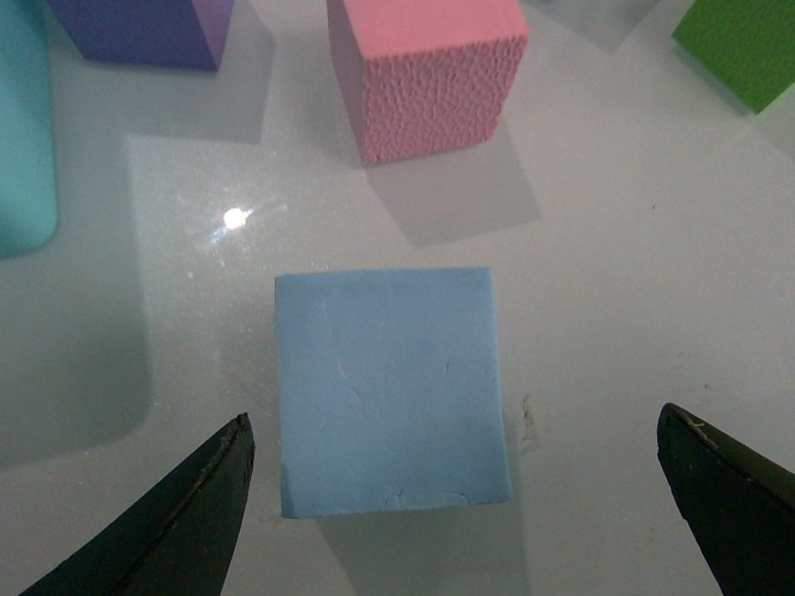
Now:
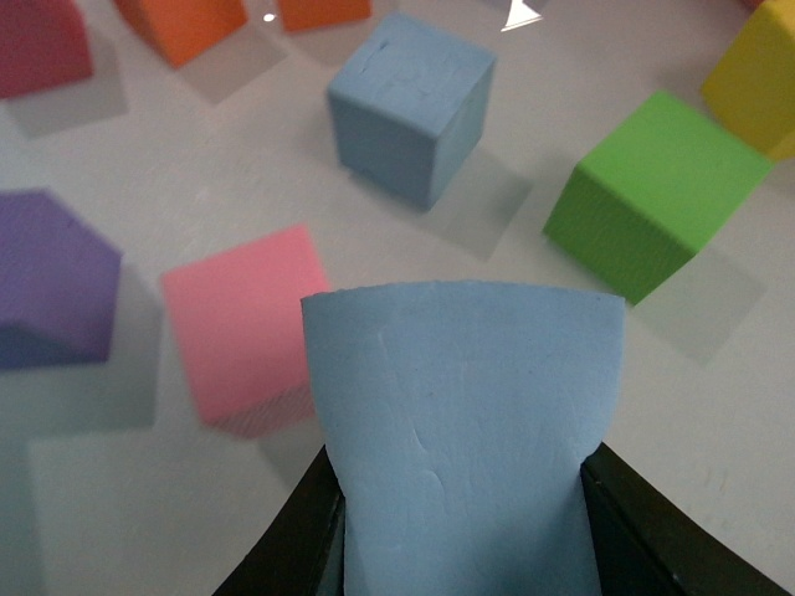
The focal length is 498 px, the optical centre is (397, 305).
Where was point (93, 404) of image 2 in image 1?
[201, 110]
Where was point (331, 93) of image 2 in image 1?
out of view
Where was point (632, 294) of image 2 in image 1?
[758, 101]
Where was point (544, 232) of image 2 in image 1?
[673, 36]
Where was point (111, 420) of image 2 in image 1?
[219, 127]
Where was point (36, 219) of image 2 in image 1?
out of view
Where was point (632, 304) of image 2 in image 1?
[756, 112]
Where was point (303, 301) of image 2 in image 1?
moved
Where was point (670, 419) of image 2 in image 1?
[782, 220]
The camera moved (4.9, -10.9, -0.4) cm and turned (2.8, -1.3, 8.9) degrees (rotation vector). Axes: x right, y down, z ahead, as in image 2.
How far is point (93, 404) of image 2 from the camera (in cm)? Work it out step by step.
In image 1: (201, 110)
Lens distortion: small
With the camera's turn undone = (201, 110) rotated by (-2.8, 1.3, -8.9) degrees = (192, 170)
Parallax in y = 170 - 404 = -234 px
Pixels from centre = 170 - 305 = -135 px
Depth = (focal length * move down - pixels from centre * move ahead) / parallax = (498 * (-10.9) - (-135) * (-0.4)) / (-234) = (-5428.2 - 54) / (-234) = -5482.2 / (-234) = 23.4 cm
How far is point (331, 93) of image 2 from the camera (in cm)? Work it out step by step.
In image 1: out of view, so can't triangulate
Depth by eye ~ 22.7 cm
